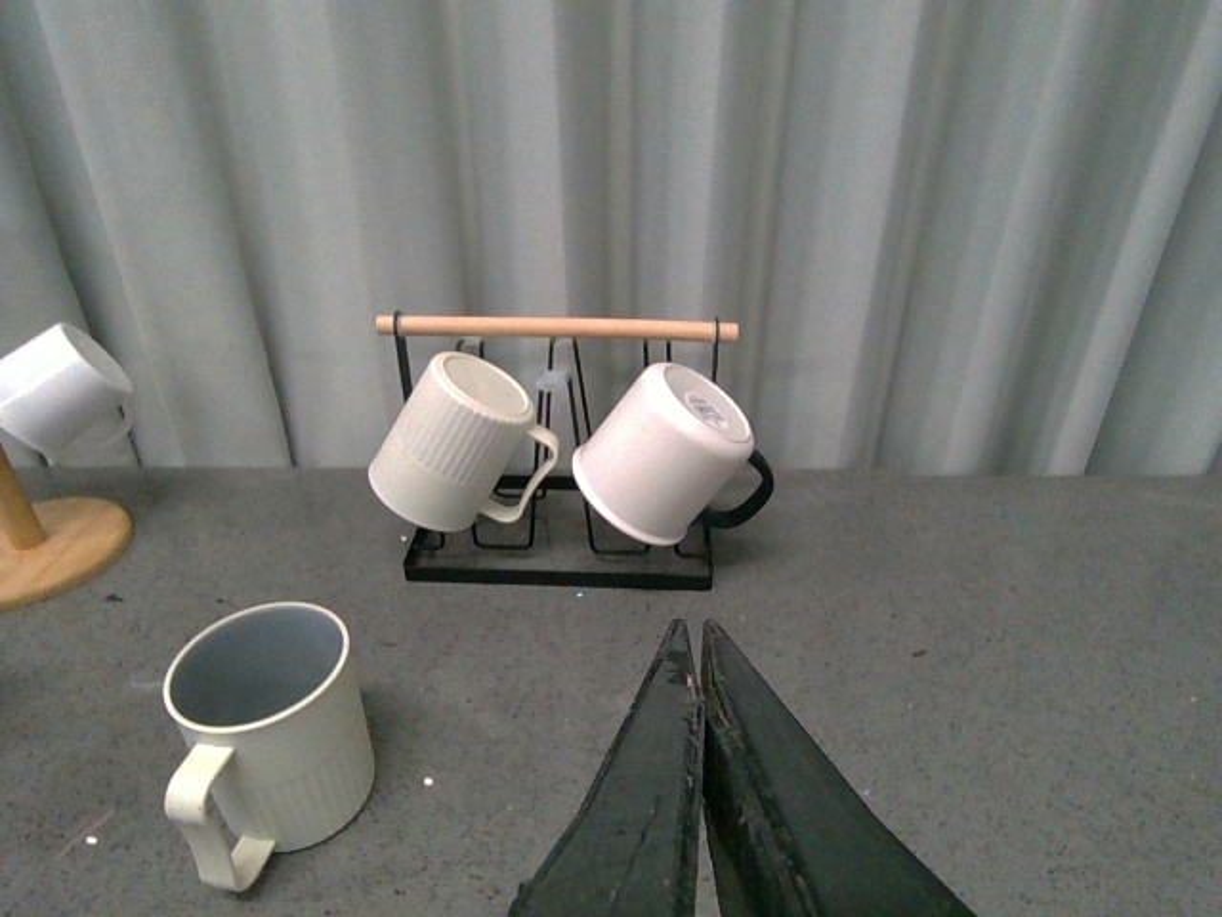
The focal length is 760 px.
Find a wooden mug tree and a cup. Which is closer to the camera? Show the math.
Wooden mug tree: pixel (62, 543), depth ≈ 58.3 cm
Cup: pixel (260, 696), depth ≈ 39.6 cm
Depths: 39.6 < 58.3
Closer: cup
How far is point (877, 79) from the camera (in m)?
0.543
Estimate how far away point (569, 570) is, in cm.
56.9
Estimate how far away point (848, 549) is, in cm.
59.6
